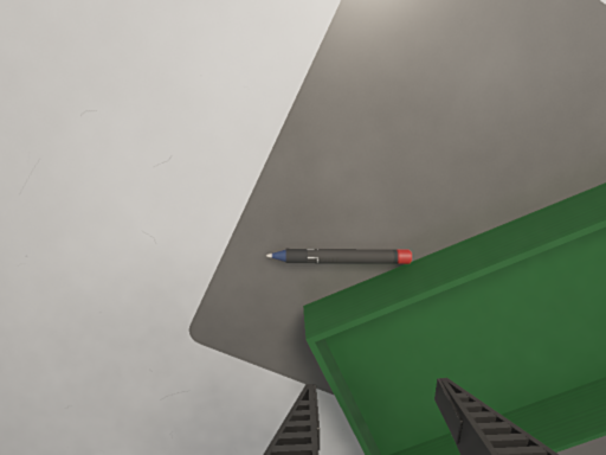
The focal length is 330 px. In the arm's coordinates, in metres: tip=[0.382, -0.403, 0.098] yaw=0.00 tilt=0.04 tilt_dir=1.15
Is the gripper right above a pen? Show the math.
Pen: pixel (343, 256)
Going straight down, the gripper lands at: (336, 273)
Offset right in the image ≈ 0.003 m
Offset up in the image ≈ 0.017 m
Image right, in the arm's axes = (cos(yaw), sin(yaw)) = (cos(0.00), sin(0.00)) = (1.000, 0.000)
Image up, in the arm's axes = (-sin(yaw), cos(yaw)) = (0.000, 1.000)
Move = offset right × image right + offset up × image up = 0.003 × (1.000, 0.000) + 0.017 × (0.000, 1.000) = (0.003, 0.017) m
Target = tip + move = (0.382, -0.403) + (0.003, 0.017) = (0.385, -0.386) m
Distance to move = √(0.003² + 0.017²) = 0.017 m
Lined up (within 0.02 m)? 0.017 < 0.02, so yes
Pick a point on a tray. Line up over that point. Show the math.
Tray: pixel (477, 334)
Going straight down, the gripper lands at: (336, 273)
Offset right in the image ≈ 0.112 m
Offset up in the image ≈ -0.058 m
Image right, in the arm's axes = (cos(yaw), sin(yaw)) = (cos(0.00), sin(0.00)) = (1.000, 0.000)
Image up, in the arm's axes = (-sin(yaw), cos(yaw)) = (0.000, 1.000)
Move = offset right × image right + offset up × image up = 0.112 × (1.000, 0.000) + (-0.058) × (0.000, 1.000) = (0.112, -0.058) m
Target = tip + move = (0.382, -0.403) + (0.112, -0.058) = (0.494, -0.461) m
Distance to move = √(0.112² + (-0.058)²) = 0.126 m
Already lined up (within 0.02 m)? 0.126 ≥ 0.02, so no
